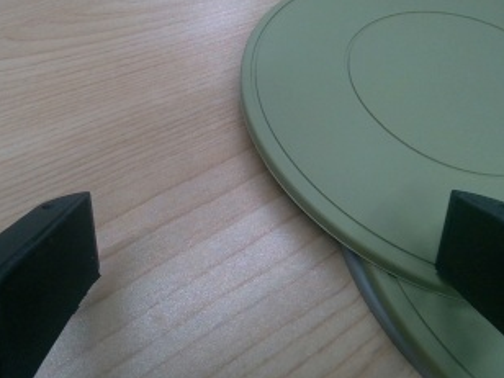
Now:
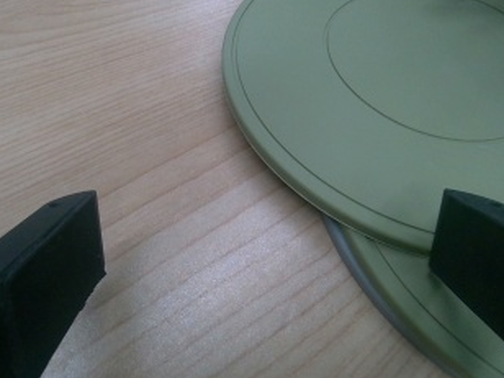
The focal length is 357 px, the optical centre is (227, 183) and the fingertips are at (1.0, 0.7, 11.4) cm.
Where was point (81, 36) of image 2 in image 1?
[94, 47]
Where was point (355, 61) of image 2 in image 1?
[377, 86]
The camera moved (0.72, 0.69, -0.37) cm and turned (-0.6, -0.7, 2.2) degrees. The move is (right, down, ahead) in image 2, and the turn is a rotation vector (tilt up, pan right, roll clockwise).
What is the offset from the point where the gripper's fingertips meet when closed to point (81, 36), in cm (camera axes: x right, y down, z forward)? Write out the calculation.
In image 1: (94, 47)
Lens distortion: small, but there's too little parallax to triangulate reliably
Estimated depth ≈ 15.6 cm
Right of the camera = (x - centre x) * depth / focal length = (81 - 227) * 15.6 / 357 = -6.4 cm
Down from the camera = (y - centre y) * depth / focal length = (36 - 183) * 15.6 / 357 = -6.4 cm
Offset = (right, down, depth) - fingertips = (-6.4, -6.4, 15.6) - (1.0, 0.7, 11.4) = (-7.4, -7.1, 4.2) cm
Would the fingertips close on that exact spot? no
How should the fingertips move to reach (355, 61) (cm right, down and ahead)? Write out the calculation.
In image 1: (377, 86)
Lens distortion: small
Corrected for the turn = (377, 86) rotated by (0.6, 0.7, -2.2) degrees = (379, 76)
Parallax in x = 379 - 355 = 24 px
Pixels from centre = 379 - 227 = 152 px
Depth = (focal length * move right - pixels from centre * move ahead) / parallax = (357 * 0.72 - 152 * (-0.37)) / 24 = (257.04 - (-56.24)) / 24 = 313.28 / 24 = 13.1 cm
Right of the camera = (x - centre x) * depth / focal length = (355 - 227) * 13.1 / 357 = 4.7 cm
Down from the camera = (y - centre y) * depth / focal length = (61 - 183) * 13.1 / 357 = -4.5 cm
Offset = (right, down, depth) - fingertips = (4.7, -4.5, 13.1) - (1.0, 0.7, 11.4) = (3.7, -5.2, 1.7) cm
Would the fingertips close on that exact spot? no
